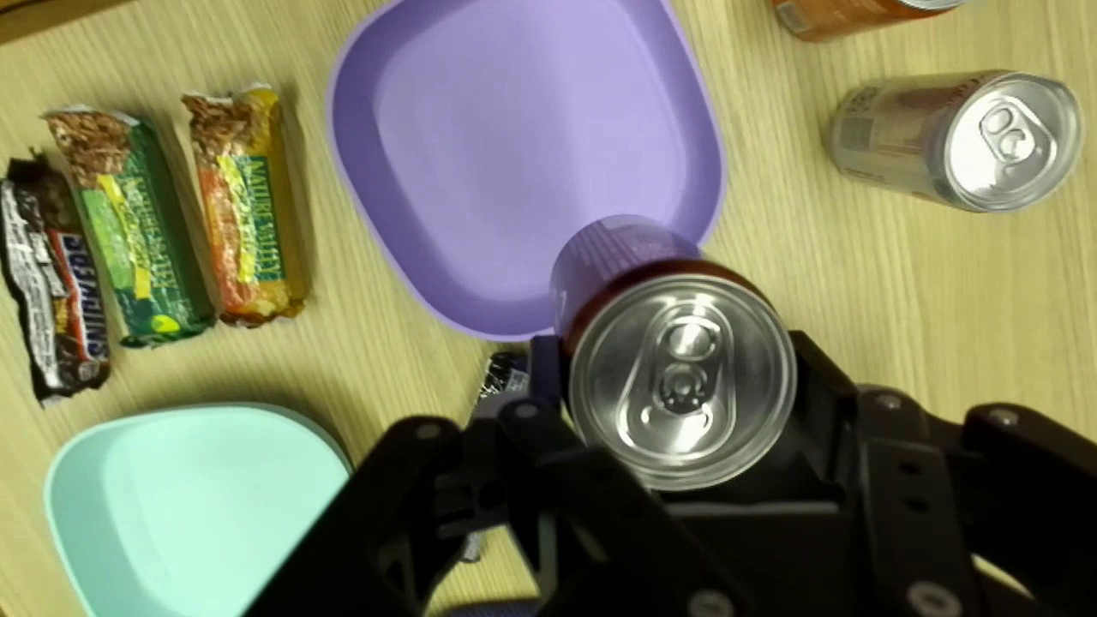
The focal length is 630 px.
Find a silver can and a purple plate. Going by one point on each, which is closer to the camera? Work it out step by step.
Silver can: at (965, 140), depth ~ 24.6 cm
Purple plate: at (524, 122), depth ~ 33.8 cm
Comparison: 24.6 < 33.8
Closer: silver can
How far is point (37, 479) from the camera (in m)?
0.399
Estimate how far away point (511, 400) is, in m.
0.130
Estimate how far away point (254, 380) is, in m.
0.382
